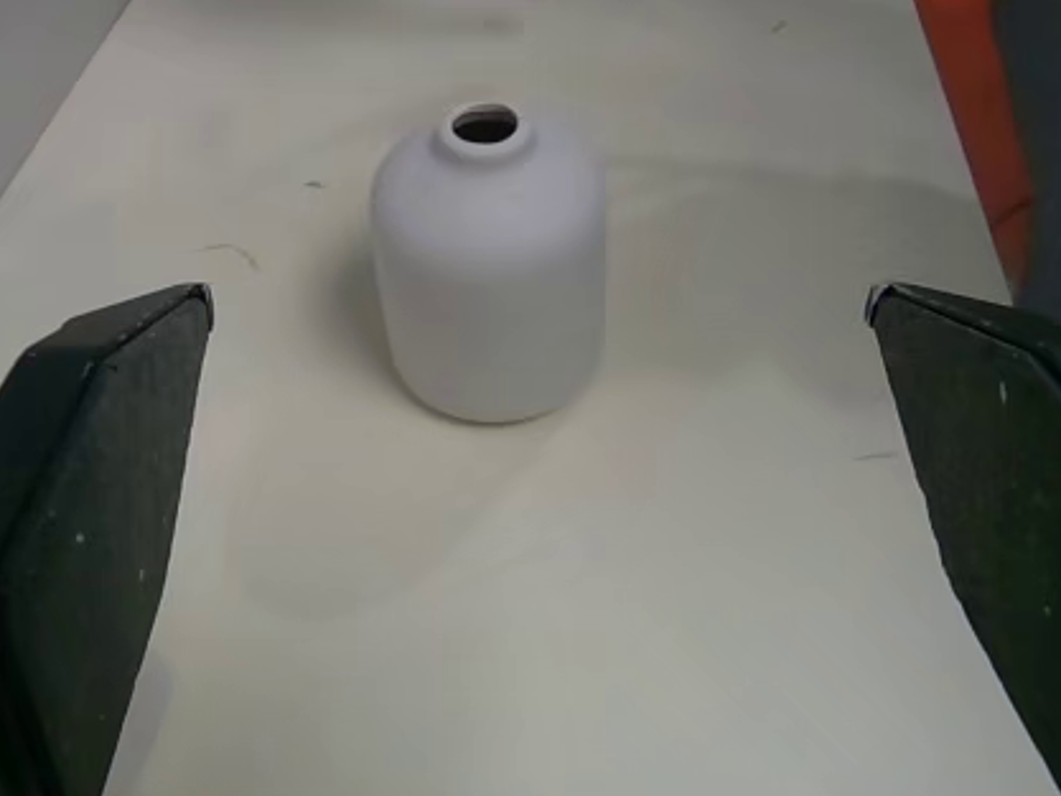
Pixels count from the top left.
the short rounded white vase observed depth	25.6 cm
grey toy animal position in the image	not visible
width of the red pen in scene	not in view
